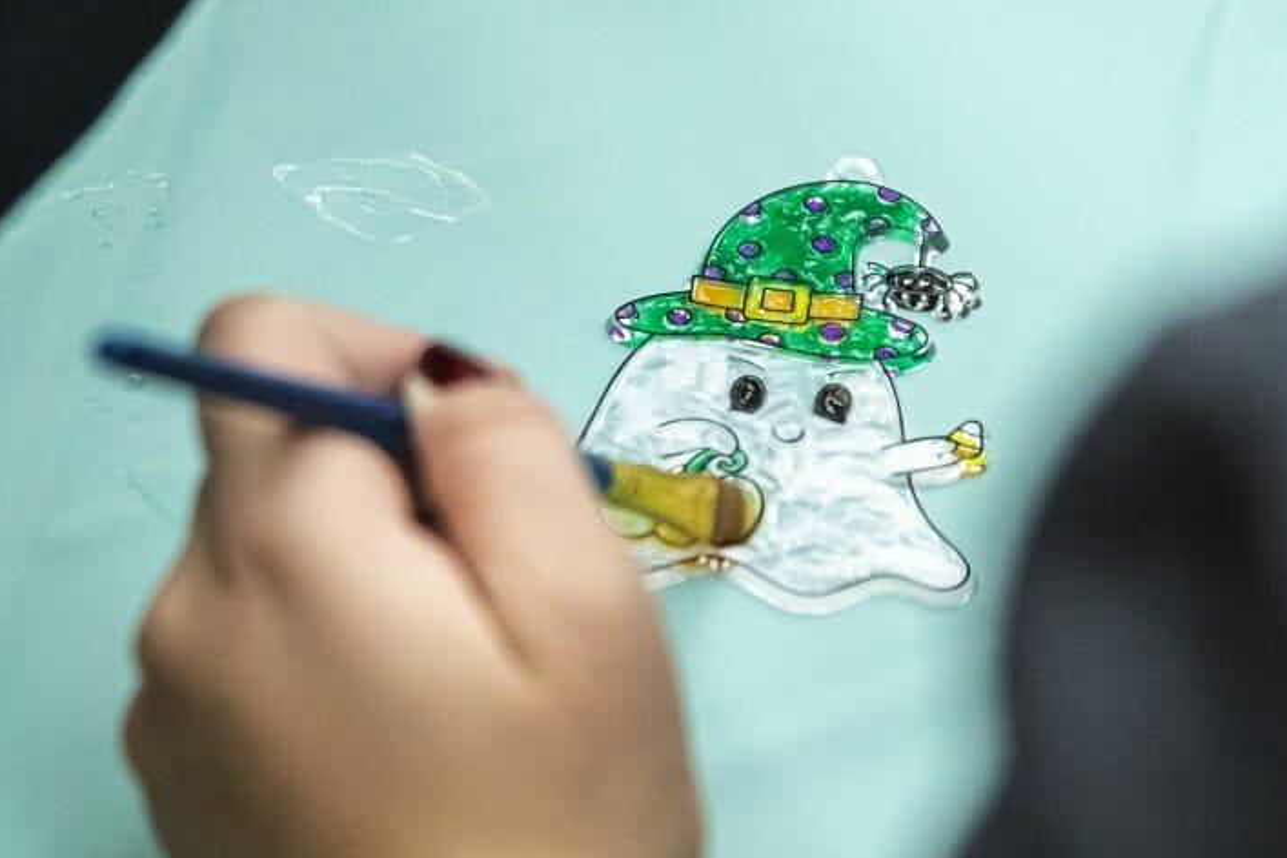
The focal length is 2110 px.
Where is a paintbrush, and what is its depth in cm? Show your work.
Position in the image: (386, 430)
Edges: (95, 341), (756, 520)
Apparent span = sqrt((756 - 95)^2 + (520 - 341)^2) = 685 px
Physical span: about 13.3 cm
Distance from the camera = focal length * physical span / apparent span = 2110 * 13.3 / 685 = 41.0 cm
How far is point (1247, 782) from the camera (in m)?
0.288
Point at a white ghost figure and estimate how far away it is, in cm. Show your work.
Position in the image: (792, 472)
Edges: (610, 387), (969, 565)
Apparent span = sqrt((969 - 610)^2 + (565 - 387)^2) = 401 px
Physical span: about 10.1 cm
Distance from the camera = focal length * physical span / apparent span = 2110 * 10.1 / 401 = 53.1 cm
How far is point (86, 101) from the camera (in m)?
0.572
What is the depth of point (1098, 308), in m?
0.560
